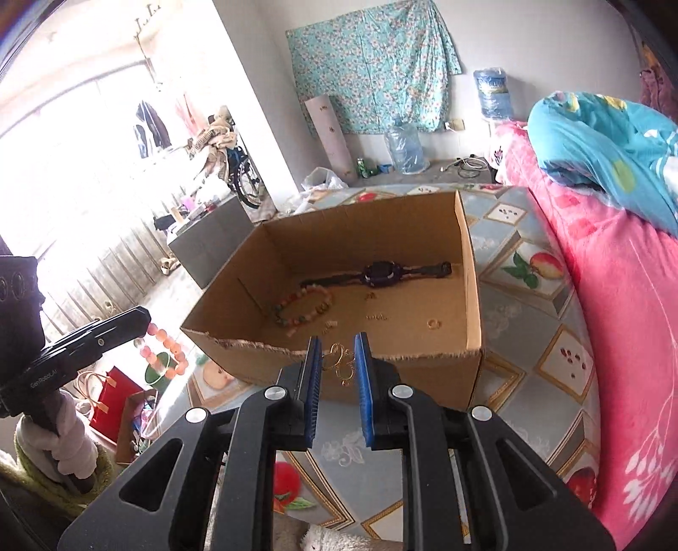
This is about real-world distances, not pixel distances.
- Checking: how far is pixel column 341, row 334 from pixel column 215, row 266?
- 154 centimeters
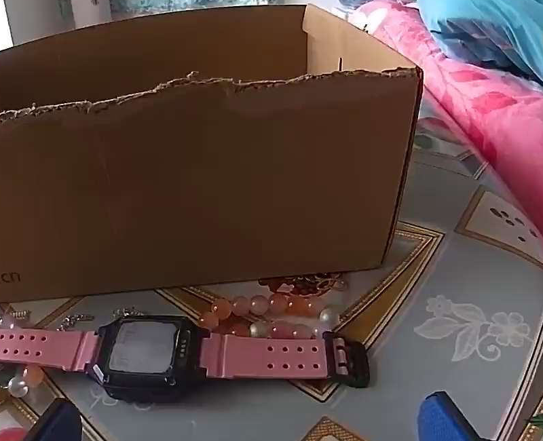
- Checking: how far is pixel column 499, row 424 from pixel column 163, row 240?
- 17 centimeters
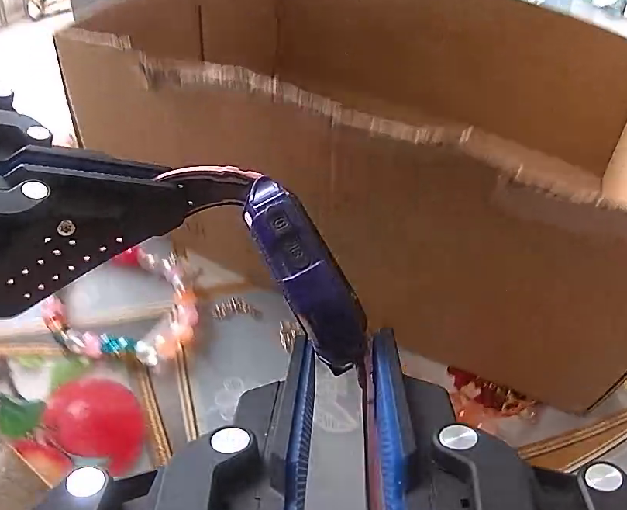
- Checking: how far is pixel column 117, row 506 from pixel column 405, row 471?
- 5 centimeters
